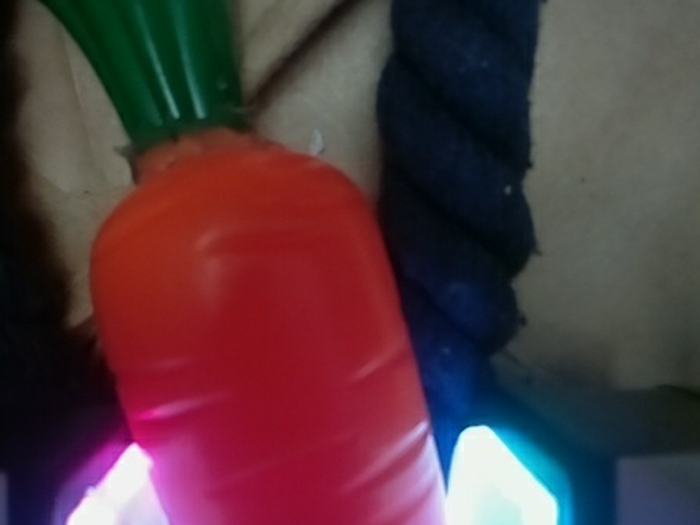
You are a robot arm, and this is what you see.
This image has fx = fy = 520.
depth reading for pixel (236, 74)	0.059 metres
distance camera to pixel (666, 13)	0.068 metres
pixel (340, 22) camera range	0.064 metres
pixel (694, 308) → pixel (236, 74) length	0.071 metres
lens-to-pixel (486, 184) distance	0.058 metres
